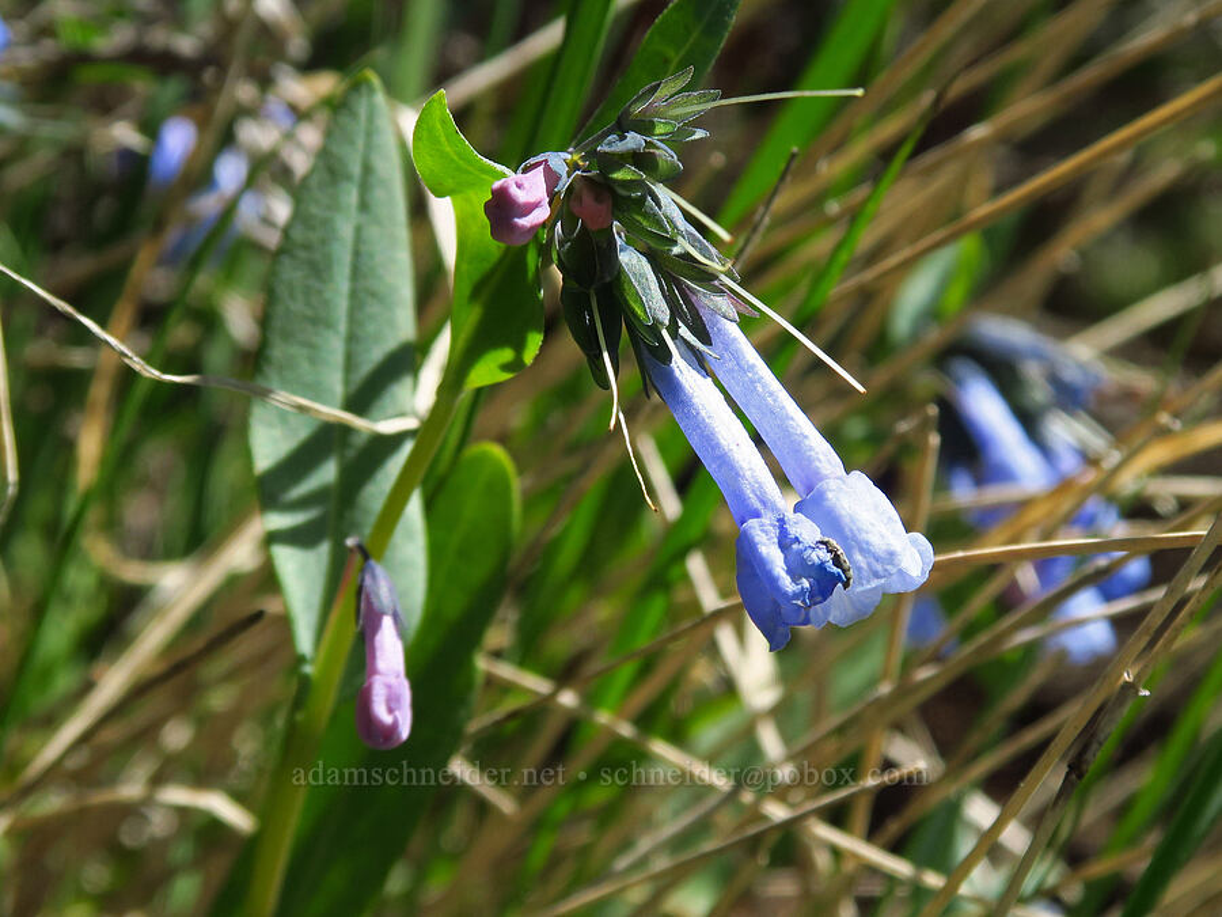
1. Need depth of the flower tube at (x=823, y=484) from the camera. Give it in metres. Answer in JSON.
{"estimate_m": 0.090}
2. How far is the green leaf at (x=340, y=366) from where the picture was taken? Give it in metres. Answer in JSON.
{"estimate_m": 0.112}
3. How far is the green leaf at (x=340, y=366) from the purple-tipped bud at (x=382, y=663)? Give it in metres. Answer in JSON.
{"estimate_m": 0.024}
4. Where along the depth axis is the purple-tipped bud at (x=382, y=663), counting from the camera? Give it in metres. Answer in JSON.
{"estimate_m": 0.097}
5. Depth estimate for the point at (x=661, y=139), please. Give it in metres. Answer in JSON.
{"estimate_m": 0.091}
